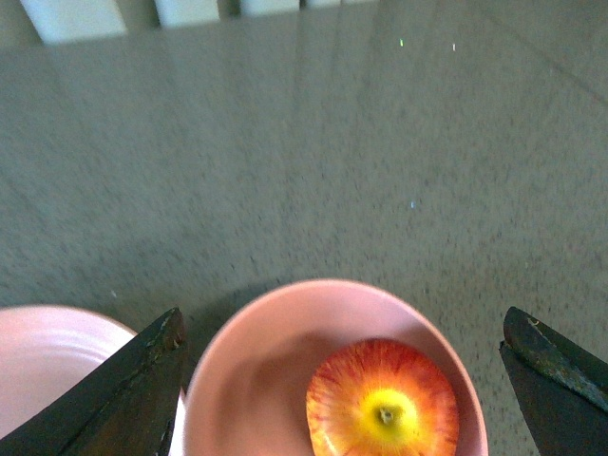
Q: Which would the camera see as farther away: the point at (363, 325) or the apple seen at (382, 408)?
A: point at (363, 325)
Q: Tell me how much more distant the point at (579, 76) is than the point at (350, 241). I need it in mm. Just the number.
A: 165
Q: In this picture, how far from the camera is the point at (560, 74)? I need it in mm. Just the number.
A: 451
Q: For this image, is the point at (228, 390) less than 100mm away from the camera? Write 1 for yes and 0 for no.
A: 0
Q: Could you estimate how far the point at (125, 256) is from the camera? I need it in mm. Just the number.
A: 264
